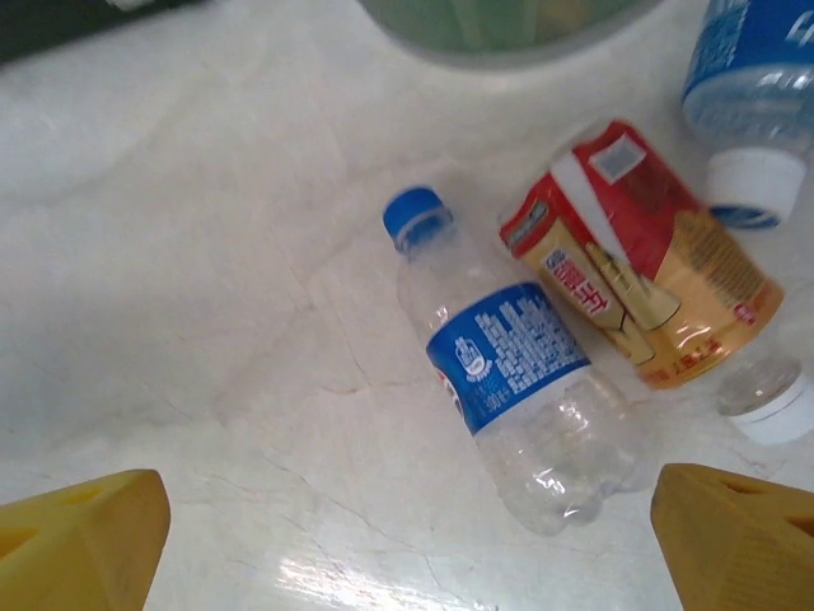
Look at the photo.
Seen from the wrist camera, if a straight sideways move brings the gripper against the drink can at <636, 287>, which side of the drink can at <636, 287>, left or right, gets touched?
left
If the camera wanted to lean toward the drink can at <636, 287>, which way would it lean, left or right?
right
